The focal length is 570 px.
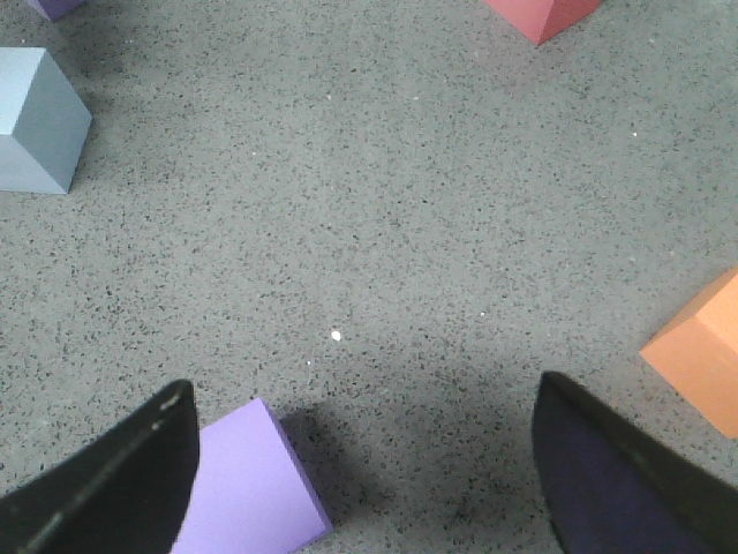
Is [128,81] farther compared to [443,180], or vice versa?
[128,81]

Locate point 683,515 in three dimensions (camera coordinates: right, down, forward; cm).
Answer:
(3.8, 3.0, 6.8)

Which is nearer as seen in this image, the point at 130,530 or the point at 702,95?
the point at 130,530

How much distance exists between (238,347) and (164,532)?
0.720 ft

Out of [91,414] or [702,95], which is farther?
[702,95]

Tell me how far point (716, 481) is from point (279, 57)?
0.385 metres

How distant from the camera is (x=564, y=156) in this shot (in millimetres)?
369

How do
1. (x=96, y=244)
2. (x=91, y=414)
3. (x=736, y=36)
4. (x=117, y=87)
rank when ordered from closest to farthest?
(x=91, y=414)
(x=96, y=244)
(x=117, y=87)
(x=736, y=36)

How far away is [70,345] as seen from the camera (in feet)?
1.031

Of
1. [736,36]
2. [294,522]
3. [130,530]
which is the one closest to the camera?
[130,530]

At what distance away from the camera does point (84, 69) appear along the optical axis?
1.298 ft

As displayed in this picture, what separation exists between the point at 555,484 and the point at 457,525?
0.634 feet

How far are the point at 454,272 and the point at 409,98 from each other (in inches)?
5.17

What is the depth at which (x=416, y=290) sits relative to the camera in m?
0.329

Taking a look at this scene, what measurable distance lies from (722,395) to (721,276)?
8.8 cm

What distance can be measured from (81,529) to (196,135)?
33.3 centimetres

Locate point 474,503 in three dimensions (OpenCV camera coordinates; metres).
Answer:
(0.054, 0.119, 0.283)

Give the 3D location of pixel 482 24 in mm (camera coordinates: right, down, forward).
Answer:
(85, -174, 417)

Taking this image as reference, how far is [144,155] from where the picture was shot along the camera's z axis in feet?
1.203

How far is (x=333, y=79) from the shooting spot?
394mm

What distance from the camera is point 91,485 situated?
77mm

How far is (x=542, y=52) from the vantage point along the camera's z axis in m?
0.406

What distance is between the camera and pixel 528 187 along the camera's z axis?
35.9cm
